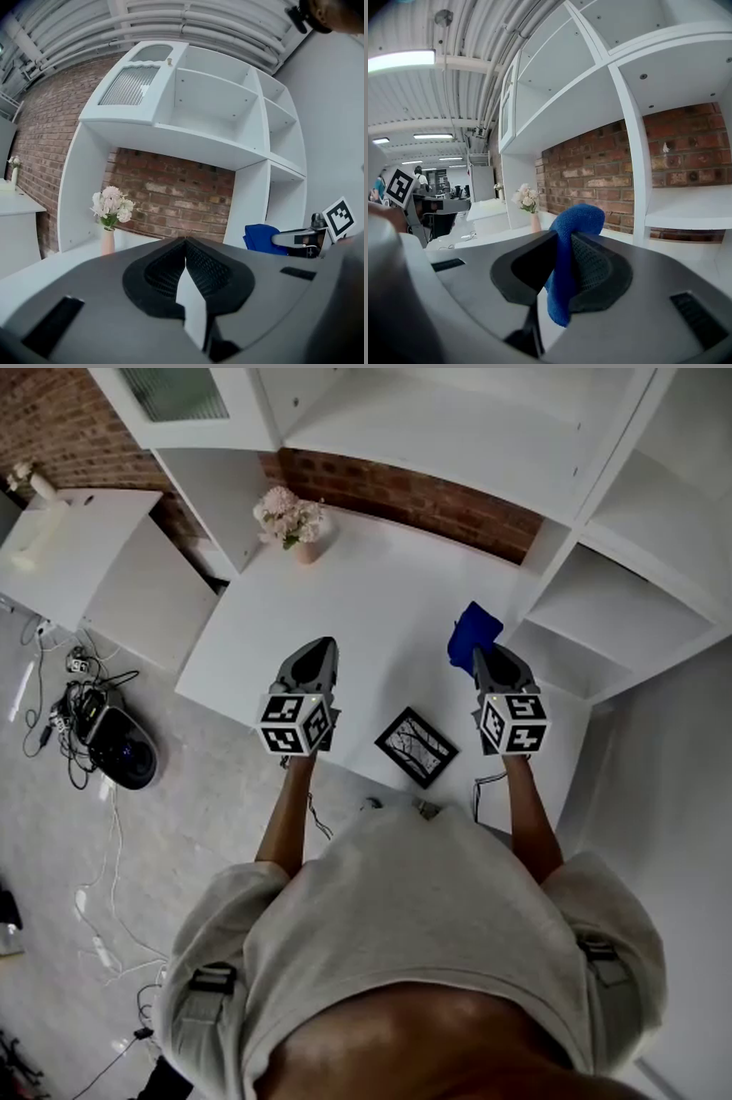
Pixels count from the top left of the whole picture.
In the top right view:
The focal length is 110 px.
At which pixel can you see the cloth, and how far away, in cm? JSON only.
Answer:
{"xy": [576, 221], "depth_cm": 10.5}

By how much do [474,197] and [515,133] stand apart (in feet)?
7.969

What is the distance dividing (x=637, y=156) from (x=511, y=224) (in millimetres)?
759

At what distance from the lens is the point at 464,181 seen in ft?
13.049

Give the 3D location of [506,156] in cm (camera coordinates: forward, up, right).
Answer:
(68.5, 16.3, -28.8)

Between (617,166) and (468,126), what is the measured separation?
149.14 inches

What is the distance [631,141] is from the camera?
0.114 metres

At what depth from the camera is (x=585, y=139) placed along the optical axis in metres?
0.512

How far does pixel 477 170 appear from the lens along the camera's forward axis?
2299 millimetres

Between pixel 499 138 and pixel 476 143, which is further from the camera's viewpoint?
pixel 476 143

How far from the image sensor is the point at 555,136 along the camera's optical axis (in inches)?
18.23

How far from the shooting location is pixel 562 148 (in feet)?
2.146

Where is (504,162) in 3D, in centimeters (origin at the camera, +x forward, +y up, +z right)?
(67.8, 12.4, -29.8)

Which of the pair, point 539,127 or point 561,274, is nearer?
point 561,274

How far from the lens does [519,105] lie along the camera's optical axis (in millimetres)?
441

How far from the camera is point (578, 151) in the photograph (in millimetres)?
557

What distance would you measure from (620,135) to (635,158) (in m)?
0.350

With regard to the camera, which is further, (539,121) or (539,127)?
(539,127)
